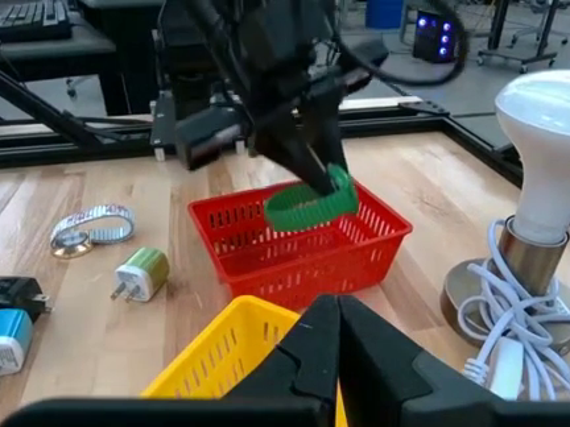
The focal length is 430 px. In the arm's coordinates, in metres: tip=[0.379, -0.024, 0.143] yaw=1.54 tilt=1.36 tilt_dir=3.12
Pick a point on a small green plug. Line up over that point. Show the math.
Small green plug: pixel (144, 276)
Spot straight below the gripper: below the picture
Error right in the picture ≈ -0.130 m
Error up in the picture ≈ 0.181 m
Picture right, in the arm's axes = (cos(yaw), sin(yaw)) = (cos(1.54), sin(1.54)) = (0.031, 1.000)
Picture up, in the arm's axes = (-sin(yaw), cos(yaw)) = (-1.000, 0.031)
Move = error right × picture right + error up × picture up = -0.130 × (0.031, 1.000) + 0.181 × (-1.000, 0.031) = (-0.185, -0.124) m
Goal = tip + move = (0.379, -0.024) + (-0.185, -0.124) = (0.194, -0.148) m
Distance to move = √((-0.185)² + (-0.124)²) = 0.223 m
Lined up before the move (within 0.02 m)? 0.223 ≥ 0.02, so no
